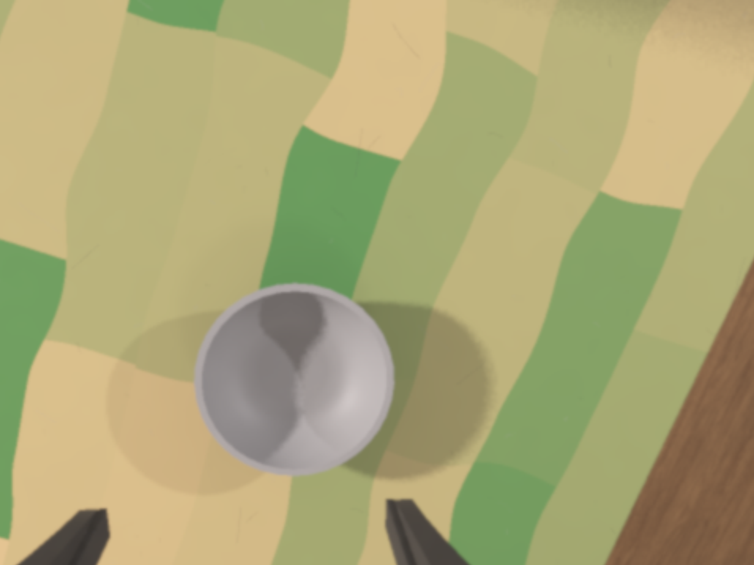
How far should you strafe to line up with pixel (489, 469)? Round it. Tell me briefly.
=> 11 centimeters to the right, more or less.
Along the approach axis only, how far from the fingertips to the bowl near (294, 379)? Round it. Tell me briefly.
=> About 14 centimeters.
how much do we translate the arm in the plane at right angles to the fingers to target pixel (292, 204)
Round it. Answer in a sentence.
=> 1 centimeter to the right and 6 centimeters up should do it.
tcp to pixel (489, 469) along the approach axis, how far
Round it. Tell me briefly.
=> I'd say 14 centimeters.
what is distance of pixel (292, 204) to the camera
Round it. Tell me briefly.
=> About 26 centimeters.
In order to align with the bowl, should the arm translate left or right? Tell me briefly.
=> Pretty sure it's right.
